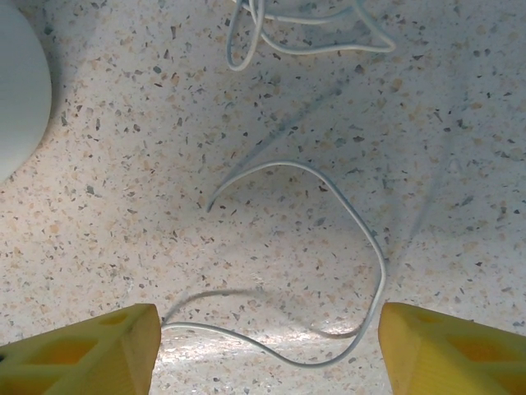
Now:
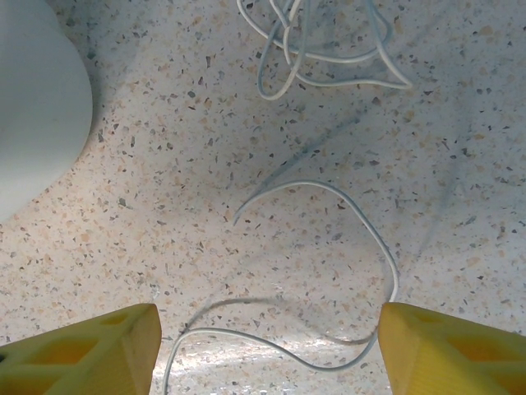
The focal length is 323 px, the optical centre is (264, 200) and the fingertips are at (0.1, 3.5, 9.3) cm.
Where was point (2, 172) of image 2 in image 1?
out of view
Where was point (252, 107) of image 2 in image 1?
[223, 81]
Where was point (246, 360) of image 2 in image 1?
[227, 356]
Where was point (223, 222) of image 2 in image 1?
[196, 209]
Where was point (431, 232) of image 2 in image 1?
[424, 215]
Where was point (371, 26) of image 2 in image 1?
out of view
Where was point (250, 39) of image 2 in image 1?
[218, 5]
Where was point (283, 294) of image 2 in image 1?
[264, 285]
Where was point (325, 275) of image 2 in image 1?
[308, 264]
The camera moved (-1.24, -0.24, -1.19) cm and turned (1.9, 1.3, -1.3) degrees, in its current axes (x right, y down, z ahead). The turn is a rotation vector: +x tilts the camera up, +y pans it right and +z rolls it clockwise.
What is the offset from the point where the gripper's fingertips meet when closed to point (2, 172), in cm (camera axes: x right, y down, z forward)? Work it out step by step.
Same point in image 1: out of view, so can't triangulate
Estimated depth: about 10.2 cm
Right of the camera = (x - centre x) * depth / focal length = (2 - 264) * 10.2 / 323 = -8.3 cm
Down from the camera = (y - centre y) * depth / focal length = (172 - 200) * 10.2 / 323 = -0.9 cm
From the fingertips = (right, down, depth) - fingertips = (-8.3, -0.9, 10.2) - (0.1, 3.5, 9.3) = (-8.4, -4.4, 0.9) cm
Between the fingers? no
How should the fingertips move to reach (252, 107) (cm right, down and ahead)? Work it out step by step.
Same point in image 1: (223, 81)
Lens distortion: small
With the camera's turn undone = (223, 81) rotated by (-1.9, -1.3, 1.3) degrees = (219, 92)
Disparity in x = 219 - 252 = -33 px
Pixels from centre = 219 - 264 = -45 px
Depth = (focal length * move right - pixels from centre * move ahead) / disparity = (323 * (-1.24) - (-45) * (-1.19)) / (-33) = (-400.52 - 53.55) / (-33) = -454.07 / (-33) = 13.8 cm
Right of the camera = (x - centre x) * depth / focal length = (252 - 264) * 13.8 / 323 = -0.5 cm
Down from the camera = (y - centre y) * depth / focal length = (107 - 200) * 13.8 / 323 = -4.0 cm
From the fingertips = (right, down, depth) - fingertips = (-0.5, -4.0, 13.8) - (0.1, 3.5, 9.3) = (-0.6, -7.5, 4.5) cm
Between the fingers? no
